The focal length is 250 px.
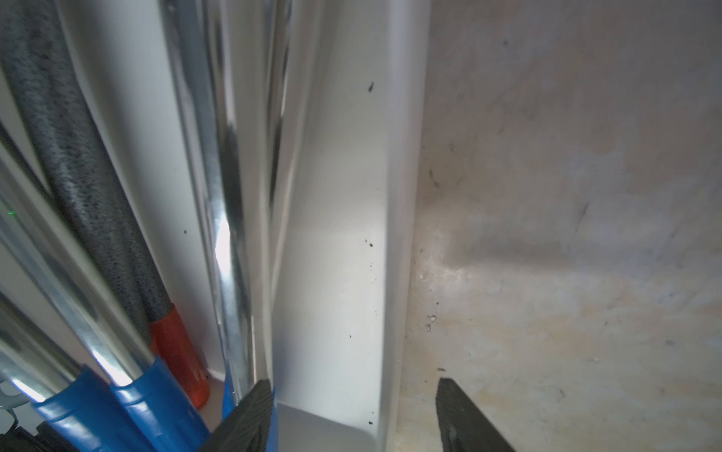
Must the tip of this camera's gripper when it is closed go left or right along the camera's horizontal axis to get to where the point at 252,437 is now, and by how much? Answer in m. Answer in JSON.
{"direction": "left", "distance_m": 0.031}

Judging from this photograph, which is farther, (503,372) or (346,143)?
(503,372)

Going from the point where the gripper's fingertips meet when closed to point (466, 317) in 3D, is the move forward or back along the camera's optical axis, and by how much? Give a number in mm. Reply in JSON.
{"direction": "forward", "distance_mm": 39}

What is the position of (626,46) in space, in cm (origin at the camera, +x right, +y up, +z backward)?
(8.1, 5.3, -7.6)

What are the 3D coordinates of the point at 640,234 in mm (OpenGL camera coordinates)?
(105, 1, -93)

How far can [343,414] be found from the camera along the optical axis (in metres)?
0.206

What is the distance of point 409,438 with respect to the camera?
0.635 ft

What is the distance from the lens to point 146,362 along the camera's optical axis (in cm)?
16.0

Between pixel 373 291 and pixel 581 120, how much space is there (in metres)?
0.111

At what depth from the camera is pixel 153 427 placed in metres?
0.163

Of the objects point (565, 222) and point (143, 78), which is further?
point (143, 78)

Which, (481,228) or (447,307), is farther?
(447,307)

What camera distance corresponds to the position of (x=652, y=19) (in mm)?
72

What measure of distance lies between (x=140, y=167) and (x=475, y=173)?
0.619 ft

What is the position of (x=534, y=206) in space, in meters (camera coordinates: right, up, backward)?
(0.072, 0.011, -0.102)

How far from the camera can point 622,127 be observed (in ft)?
0.273

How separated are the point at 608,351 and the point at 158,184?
0.829 ft

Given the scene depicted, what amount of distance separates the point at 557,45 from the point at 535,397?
0.155m

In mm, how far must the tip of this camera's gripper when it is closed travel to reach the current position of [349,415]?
136

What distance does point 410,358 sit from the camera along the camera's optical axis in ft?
0.521

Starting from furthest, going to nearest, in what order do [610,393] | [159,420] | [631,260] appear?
[159,420] > [610,393] > [631,260]

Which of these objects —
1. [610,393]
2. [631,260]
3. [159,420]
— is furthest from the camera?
[159,420]

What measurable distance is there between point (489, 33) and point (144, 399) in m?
0.249

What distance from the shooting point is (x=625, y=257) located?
98 millimetres

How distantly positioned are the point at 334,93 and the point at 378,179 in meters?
0.038

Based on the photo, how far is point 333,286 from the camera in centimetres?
15.1

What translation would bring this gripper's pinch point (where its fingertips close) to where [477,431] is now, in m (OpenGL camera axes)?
(0.032, 0.002, 0.028)
